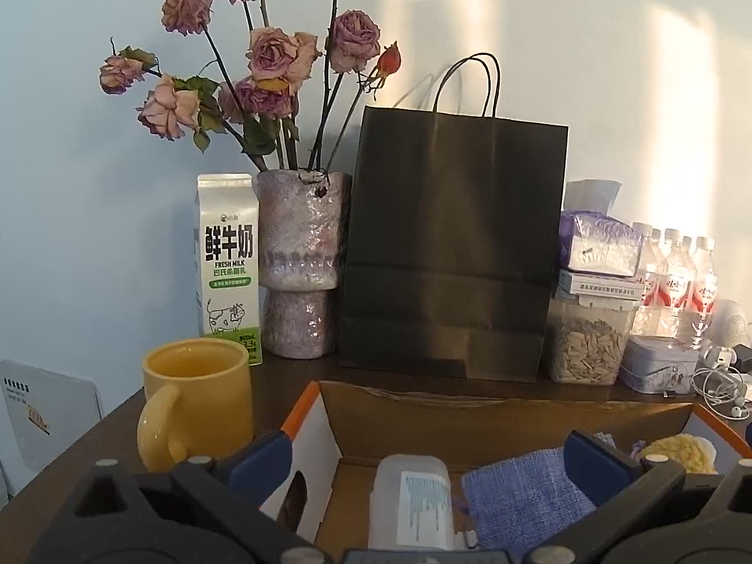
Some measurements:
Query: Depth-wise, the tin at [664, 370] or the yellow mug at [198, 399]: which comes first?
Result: the yellow mug
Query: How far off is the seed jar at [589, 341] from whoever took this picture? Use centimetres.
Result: Its depth is about 53.0 cm.
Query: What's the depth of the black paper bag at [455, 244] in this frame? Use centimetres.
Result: Looks like 51.2 cm.
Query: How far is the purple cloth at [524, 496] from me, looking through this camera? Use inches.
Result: The purple cloth at [524, 496] sits about 8.5 in away.
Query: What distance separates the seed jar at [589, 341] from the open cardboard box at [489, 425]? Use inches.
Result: Around 10.6 in, point to point.
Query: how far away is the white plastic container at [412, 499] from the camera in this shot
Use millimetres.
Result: Estimated at 202 mm.
